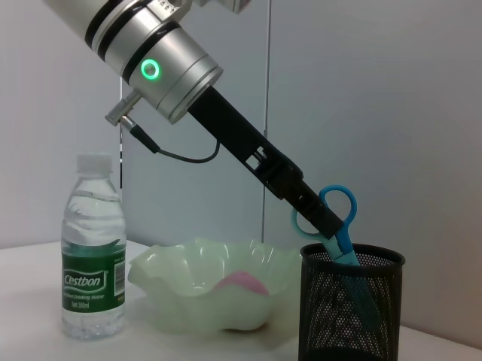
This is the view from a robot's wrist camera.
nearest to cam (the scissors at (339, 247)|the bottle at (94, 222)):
the scissors
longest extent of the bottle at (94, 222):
17 cm
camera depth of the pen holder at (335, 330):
35 cm
